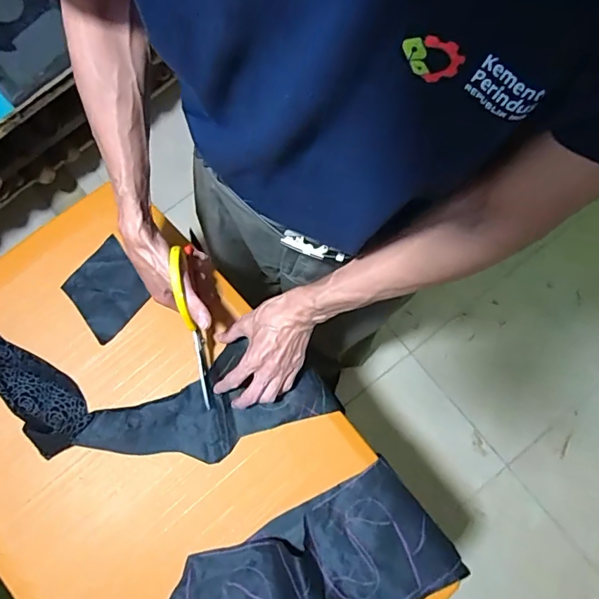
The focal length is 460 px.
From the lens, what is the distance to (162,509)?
1.941 feet

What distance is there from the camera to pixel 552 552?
1410 millimetres

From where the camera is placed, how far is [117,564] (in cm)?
57.6

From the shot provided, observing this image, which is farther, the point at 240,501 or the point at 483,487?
the point at 483,487

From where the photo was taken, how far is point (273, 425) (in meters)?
0.63

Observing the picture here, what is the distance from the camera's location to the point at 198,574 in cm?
57.1

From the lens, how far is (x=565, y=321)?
5.130 feet

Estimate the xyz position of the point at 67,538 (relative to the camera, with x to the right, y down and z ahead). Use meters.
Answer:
(-0.318, 0.330, 0.576)

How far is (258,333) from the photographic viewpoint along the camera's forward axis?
1.870 feet

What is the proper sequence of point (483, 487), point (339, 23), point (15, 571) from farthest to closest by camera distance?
point (483, 487) → point (15, 571) → point (339, 23)

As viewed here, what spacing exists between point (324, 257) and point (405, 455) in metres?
1.02

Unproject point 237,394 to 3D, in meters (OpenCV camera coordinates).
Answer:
(-0.087, 0.130, 0.614)

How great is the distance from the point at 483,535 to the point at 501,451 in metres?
0.24

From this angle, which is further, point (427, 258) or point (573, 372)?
point (573, 372)

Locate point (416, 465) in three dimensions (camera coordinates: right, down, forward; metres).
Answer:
(0.319, 0.481, 1.377)

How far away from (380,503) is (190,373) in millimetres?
303

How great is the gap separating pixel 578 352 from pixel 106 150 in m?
1.53

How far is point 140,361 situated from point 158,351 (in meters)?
0.03

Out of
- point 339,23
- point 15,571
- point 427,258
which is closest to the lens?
point 339,23

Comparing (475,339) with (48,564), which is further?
(475,339)

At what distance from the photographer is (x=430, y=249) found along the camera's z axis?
0.43m

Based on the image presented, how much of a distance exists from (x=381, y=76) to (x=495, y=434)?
1402 mm

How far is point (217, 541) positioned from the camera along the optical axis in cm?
58.6
